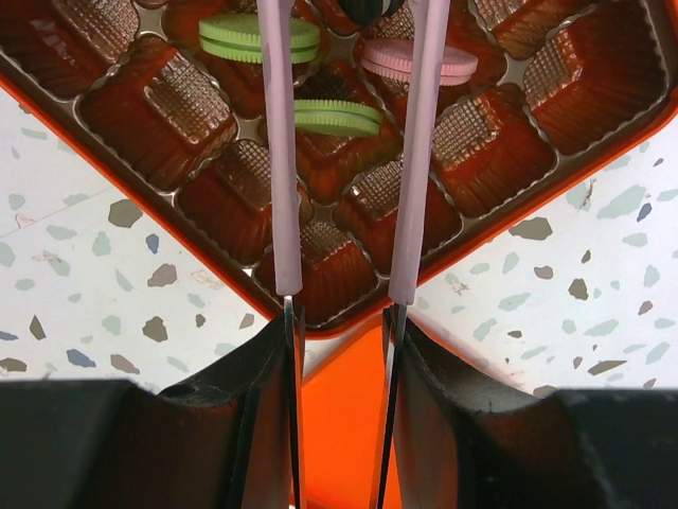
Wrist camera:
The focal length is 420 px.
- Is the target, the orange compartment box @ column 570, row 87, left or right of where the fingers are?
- right
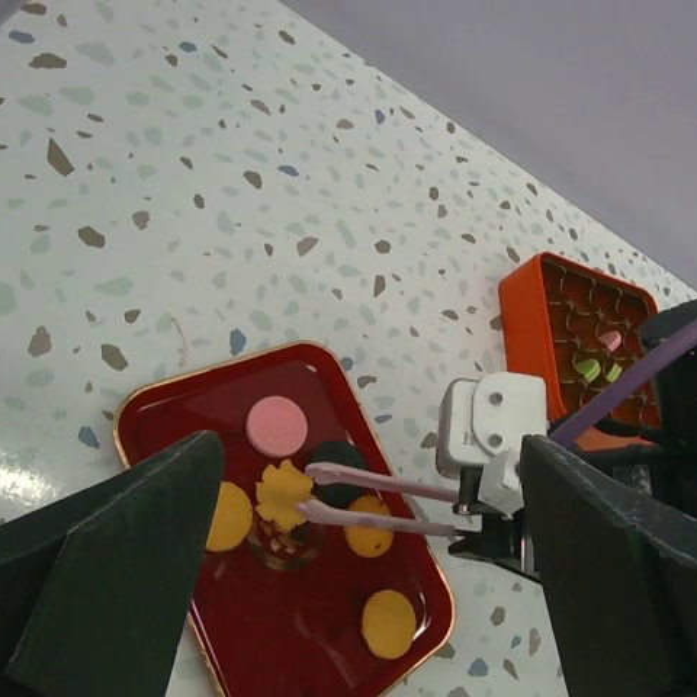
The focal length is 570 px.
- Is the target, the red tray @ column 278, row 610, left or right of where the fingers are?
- left
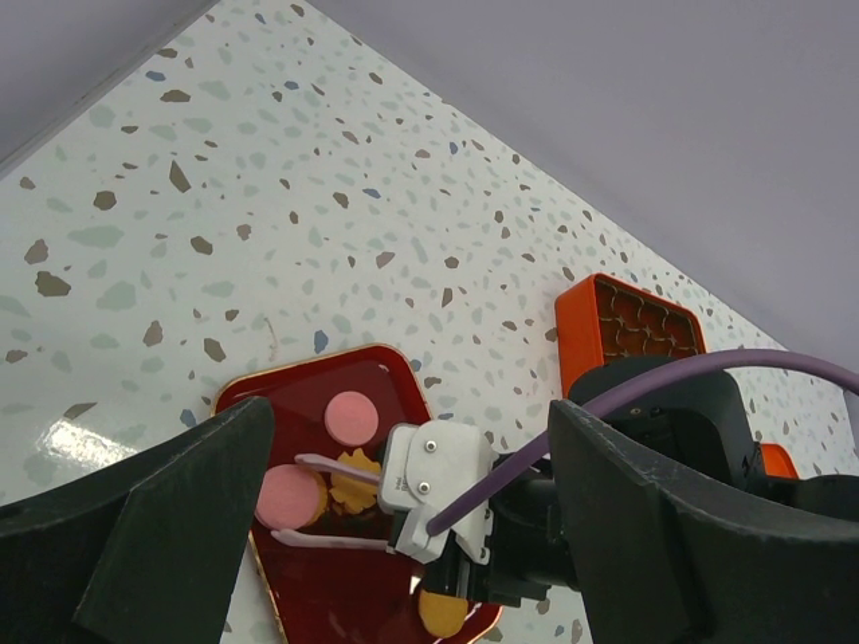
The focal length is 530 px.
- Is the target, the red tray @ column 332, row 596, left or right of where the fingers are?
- left
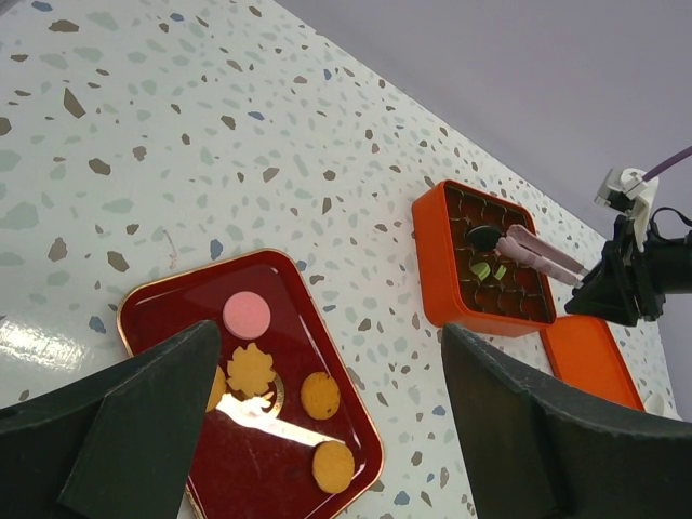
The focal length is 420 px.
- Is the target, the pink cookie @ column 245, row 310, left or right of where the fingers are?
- left
